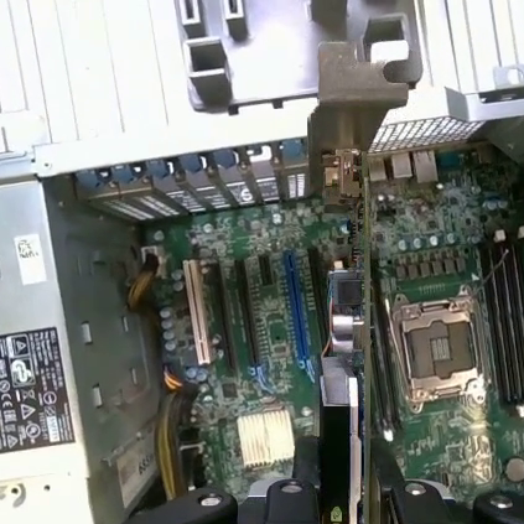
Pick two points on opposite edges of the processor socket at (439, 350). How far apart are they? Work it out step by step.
Actual span ≈ 8.2 cm
Opposite edges: (435, 301), (443, 397)
Apparent span = √((443 − 435)² + (397 − 301)²) = 96 px
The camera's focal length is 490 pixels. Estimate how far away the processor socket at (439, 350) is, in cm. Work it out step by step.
Depth = focal length × actual span ÷ apparent span = 490 × 8.2 ÷ 96 = 41.9 cm
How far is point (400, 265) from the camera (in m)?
0.409
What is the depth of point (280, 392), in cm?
41.2
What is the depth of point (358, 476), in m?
0.141
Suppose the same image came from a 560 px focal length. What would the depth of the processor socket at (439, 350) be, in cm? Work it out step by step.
Depth = focal length × actual span ÷ apparent span = 560 × 8.2 ÷ 96 = 47.8 cm
